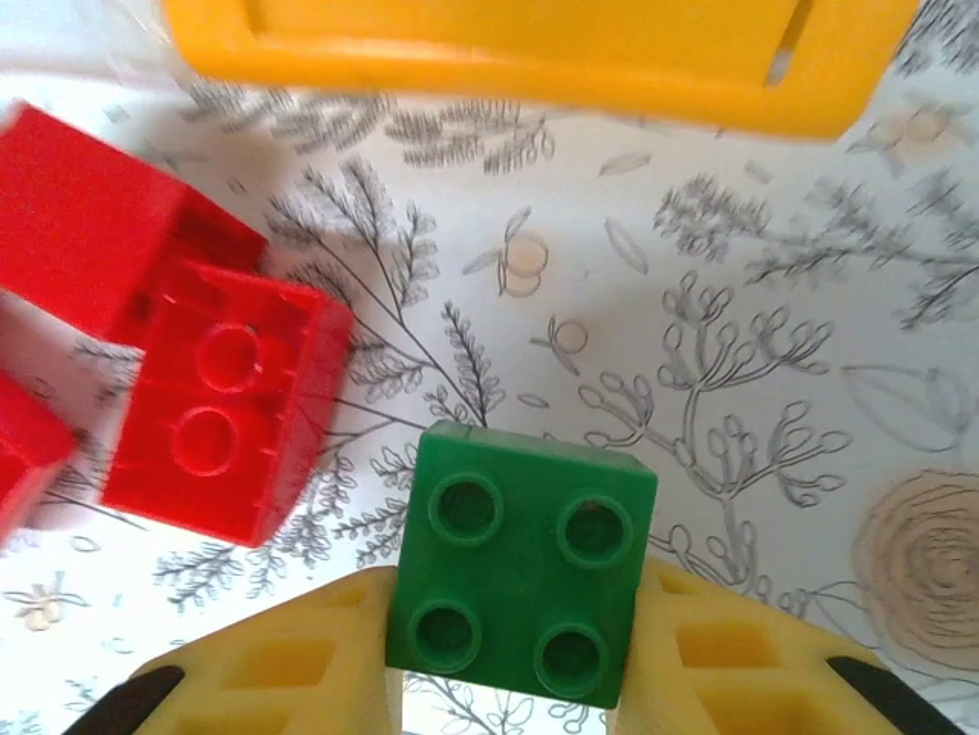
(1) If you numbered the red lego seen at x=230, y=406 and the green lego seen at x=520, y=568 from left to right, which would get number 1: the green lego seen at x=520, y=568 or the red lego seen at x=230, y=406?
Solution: the red lego
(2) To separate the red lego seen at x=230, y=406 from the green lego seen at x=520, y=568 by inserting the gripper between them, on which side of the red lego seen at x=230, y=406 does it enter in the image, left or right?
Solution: right
